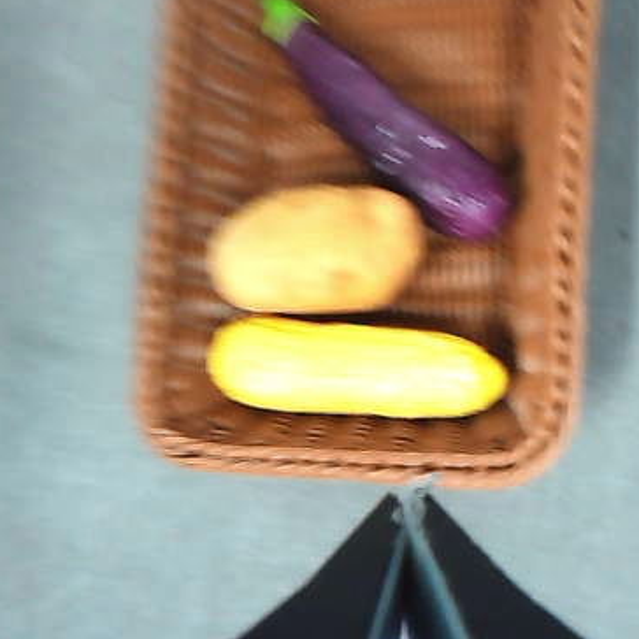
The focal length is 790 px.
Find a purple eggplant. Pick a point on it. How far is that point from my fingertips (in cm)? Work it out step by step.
Where the fingertips would meet: at (417, 510), depth ≈ 13.4 cm
Purple eggplant: at (395, 123), depth ≈ 34.2 cm
Ahead = object depth - fingertip depth = 34.2 - 13.4 = 20.8 cm
Right of the fingertips ≈ -0.9 cm
Down from the fingertips ≈ -12.7 cm
Straight-line distance = sqrt(ahead^2 + right^2 + down^2) = sqrt(20.8^2 + (-0.9)^2 + (-12.7)^2) = 24.4 cm
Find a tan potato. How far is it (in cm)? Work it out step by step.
Position in the image: (318, 250)
Edge pixels: (208, 249), (425, 249)
Span in pixels = 425 - 208 = 217 px
Physical span ≈ 9.4 cm
Depth = focal length * physical span / span in pixels = 790 * 9.4 / 217 = 34.2 cm
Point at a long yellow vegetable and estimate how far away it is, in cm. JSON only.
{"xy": [355, 369], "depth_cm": 33.8}
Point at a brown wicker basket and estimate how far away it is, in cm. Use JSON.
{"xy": [548, 202], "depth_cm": 32.3}
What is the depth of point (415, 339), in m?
0.34
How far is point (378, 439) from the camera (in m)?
0.34
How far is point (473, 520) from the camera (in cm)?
37.7
